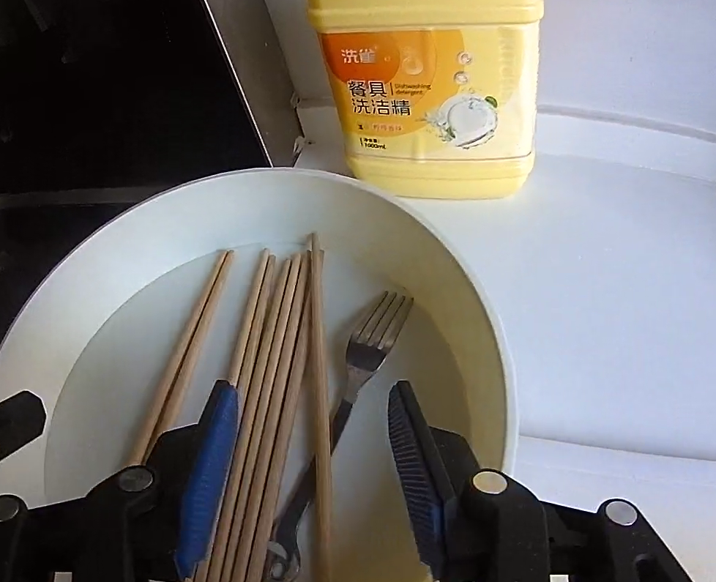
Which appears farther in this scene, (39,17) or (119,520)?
(39,17)

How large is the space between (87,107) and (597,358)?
438 mm

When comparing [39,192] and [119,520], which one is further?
[39,192]

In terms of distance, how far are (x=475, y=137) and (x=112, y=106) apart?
292 millimetres

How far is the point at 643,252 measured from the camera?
10.78 inches

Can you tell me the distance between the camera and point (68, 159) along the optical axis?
39.1cm

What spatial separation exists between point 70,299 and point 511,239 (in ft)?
0.991

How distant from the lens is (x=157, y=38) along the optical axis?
10.20 inches

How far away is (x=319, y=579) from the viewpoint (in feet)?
0.572

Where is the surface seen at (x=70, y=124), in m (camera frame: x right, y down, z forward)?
(-0.269, -0.161, 0.345)

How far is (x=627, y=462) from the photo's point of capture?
19.2cm

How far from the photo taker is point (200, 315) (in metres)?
0.269

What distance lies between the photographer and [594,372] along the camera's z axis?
23.2 cm

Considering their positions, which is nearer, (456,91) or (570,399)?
(570,399)

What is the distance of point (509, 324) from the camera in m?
0.261

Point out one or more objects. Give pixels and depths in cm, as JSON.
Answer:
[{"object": "yellow dish-soap pump bottle", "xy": [427, 50], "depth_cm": 22.7}, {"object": "metal fork", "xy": [370, 350], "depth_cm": 22.8}, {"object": "white round basin", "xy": [501, 378], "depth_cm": 16.5}]

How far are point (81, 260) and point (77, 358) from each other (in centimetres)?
7.0

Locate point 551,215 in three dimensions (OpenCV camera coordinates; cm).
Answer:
(14.2, -5.4, 30.6)
